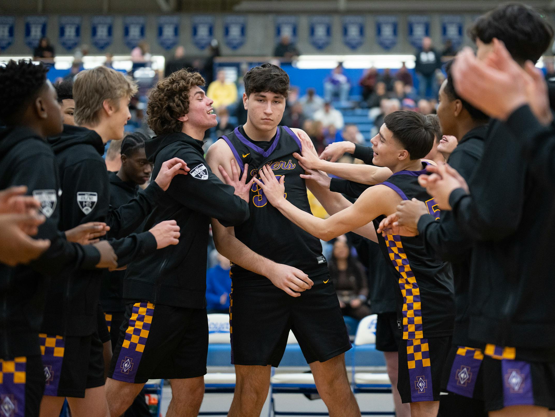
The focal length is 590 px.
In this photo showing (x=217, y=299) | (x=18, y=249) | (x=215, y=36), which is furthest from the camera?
(x=215, y=36)

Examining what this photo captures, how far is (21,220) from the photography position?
2.14 metres

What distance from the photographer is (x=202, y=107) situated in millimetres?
3978

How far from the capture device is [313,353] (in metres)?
3.93

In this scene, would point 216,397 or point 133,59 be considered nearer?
point 216,397

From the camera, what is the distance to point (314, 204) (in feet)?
41.4

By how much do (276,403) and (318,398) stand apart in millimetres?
1135

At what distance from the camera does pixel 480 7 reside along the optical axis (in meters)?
25.7

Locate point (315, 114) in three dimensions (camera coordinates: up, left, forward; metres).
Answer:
(2.95, -1.19, 18.41)

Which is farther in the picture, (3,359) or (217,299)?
(217,299)

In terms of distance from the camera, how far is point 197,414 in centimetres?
388

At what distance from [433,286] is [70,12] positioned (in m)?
26.2

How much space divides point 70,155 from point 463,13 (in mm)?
25731

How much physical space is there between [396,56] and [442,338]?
2345cm

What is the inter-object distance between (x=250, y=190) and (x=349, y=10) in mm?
23757

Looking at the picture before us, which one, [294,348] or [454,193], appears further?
[294,348]

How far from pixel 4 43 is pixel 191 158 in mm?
24847

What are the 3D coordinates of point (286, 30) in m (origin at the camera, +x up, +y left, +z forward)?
(7.69, -0.37, 25.43)

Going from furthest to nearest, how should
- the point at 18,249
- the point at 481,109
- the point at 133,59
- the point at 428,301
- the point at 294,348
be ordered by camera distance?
the point at 133,59
the point at 294,348
the point at 428,301
the point at 481,109
the point at 18,249

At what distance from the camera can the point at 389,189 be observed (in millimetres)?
3578

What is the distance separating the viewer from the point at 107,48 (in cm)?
2546

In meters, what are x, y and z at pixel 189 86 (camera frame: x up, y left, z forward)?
(0.82, 0.59, 3.96)

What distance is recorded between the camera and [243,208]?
12.1ft
